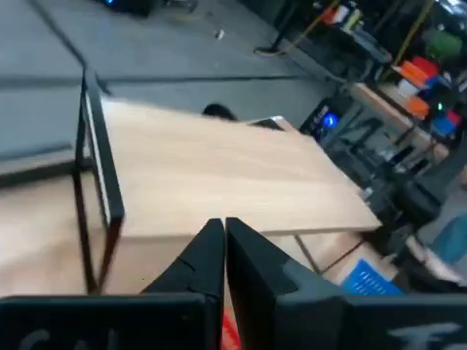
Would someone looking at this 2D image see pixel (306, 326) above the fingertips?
No.
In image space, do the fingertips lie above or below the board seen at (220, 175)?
Below.
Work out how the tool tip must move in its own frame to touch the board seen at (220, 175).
21 millimetres to the right, 70 millimetres down, 260 millimetres forward.
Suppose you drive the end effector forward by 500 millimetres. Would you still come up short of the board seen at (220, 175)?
No.
